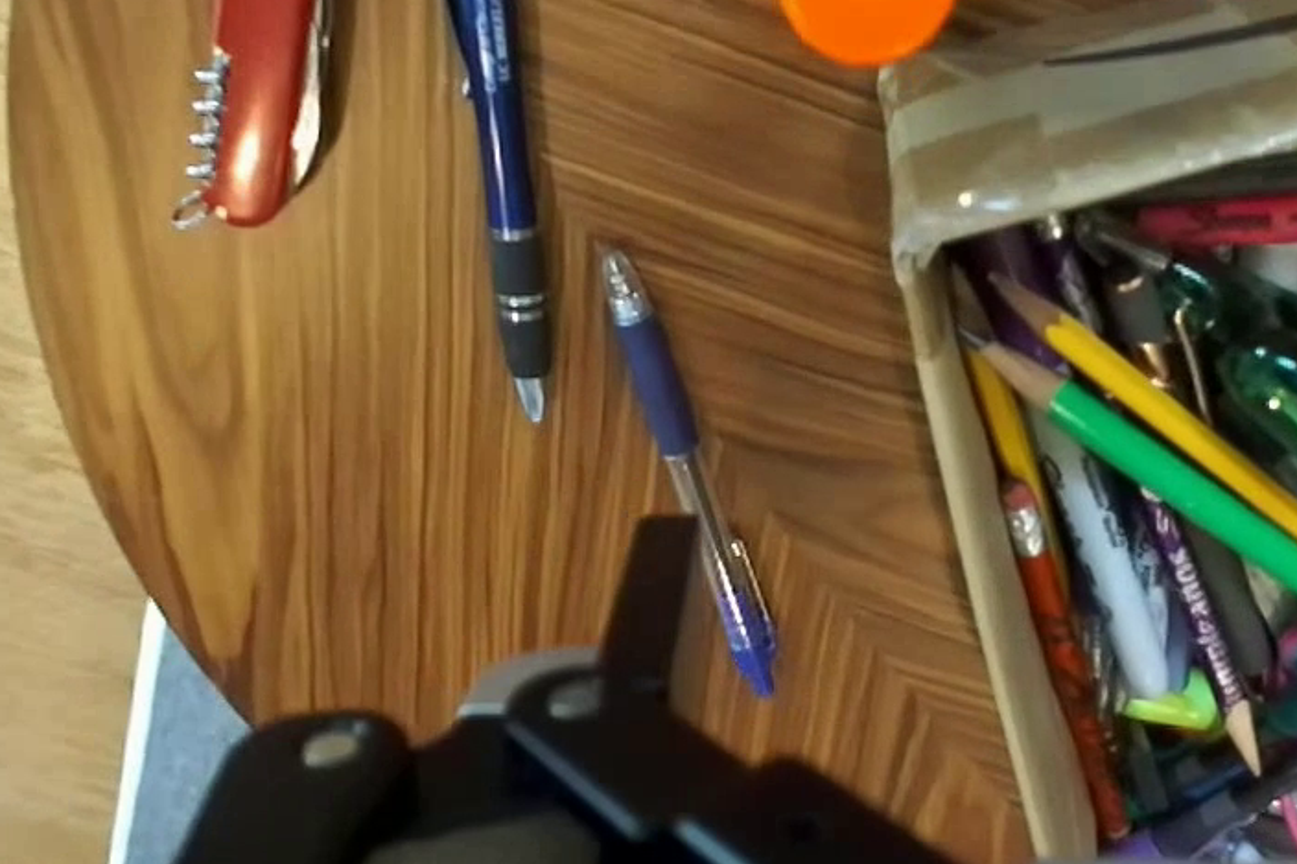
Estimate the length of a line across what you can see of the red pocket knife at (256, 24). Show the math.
Physical size ≈ 2.4 cm
Edge pixels: (214, 18), (329, 36)
Size in pixels = √((329 − 214)² + (36 − 18)²) = 116 px
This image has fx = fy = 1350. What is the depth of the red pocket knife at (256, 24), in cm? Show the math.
Distance from the camera = focal length × physical size ÷ size in pixels = 1350 × 2.4 ÷ 116 = 27.9 cm
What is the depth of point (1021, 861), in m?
0.43
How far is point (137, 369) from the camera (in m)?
0.35
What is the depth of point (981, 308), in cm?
26.9
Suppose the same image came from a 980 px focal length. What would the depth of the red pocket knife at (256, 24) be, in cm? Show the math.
Distance from the camera = focal length × physical size ÷ size in pixels = 980 × 2.4 ÷ 116 = 20.3 cm
